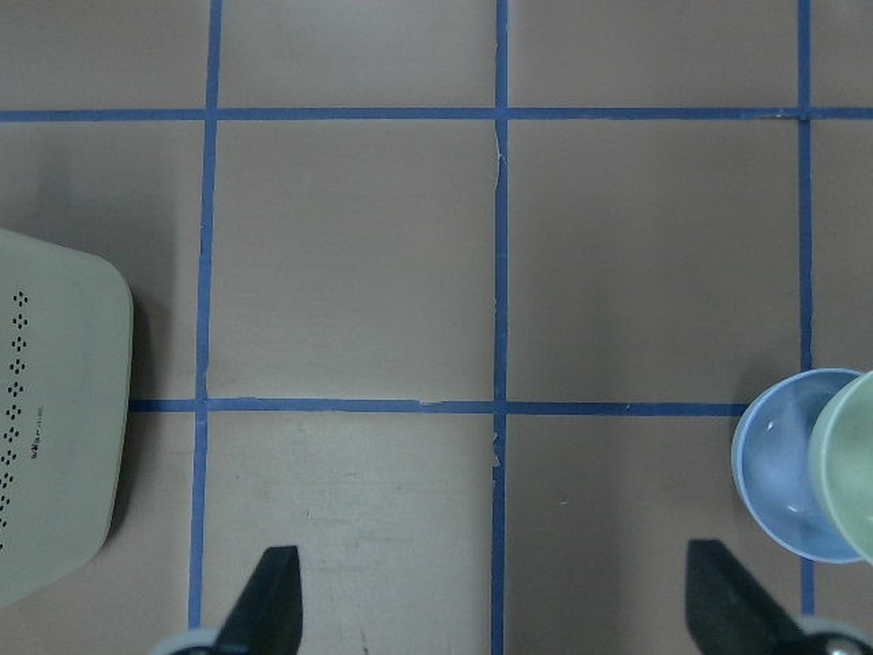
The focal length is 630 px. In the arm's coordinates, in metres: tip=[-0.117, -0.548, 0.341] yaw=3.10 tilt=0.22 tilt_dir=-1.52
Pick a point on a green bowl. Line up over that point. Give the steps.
Green bowl: pixel (840, 444)
Where the gripper would land: (469, 445)
Offset right in the picture ≈ 0.263 m
Offset up in the picture ≈ 0.000 m
Picture right, in the arm's axes = (cos(yaw), sin(yaw)) = (cos(3.10), sin(3.10)) = (-0.999, 0.042)
Picture up, in the arm's axes = (-sin(yaw), cos(yaw)) = (-0.042, -0.999)
Move = offset right × picture right + offset up × picture up = 0.263 × (-0.999, 0.042) + 0.000 × (-0.042, -0.999) = (-0.263, 0.011) m
Target = tip + move = (-0.117, -0.548) + (-0.263, 0.011) = (-0.380, -0.537) m
Distance to move = √((-0.263)² + 0.011²) = 0.263 m
Lined up before moving (within 0.02 m)? 0.263 ≥ 0.02, so no
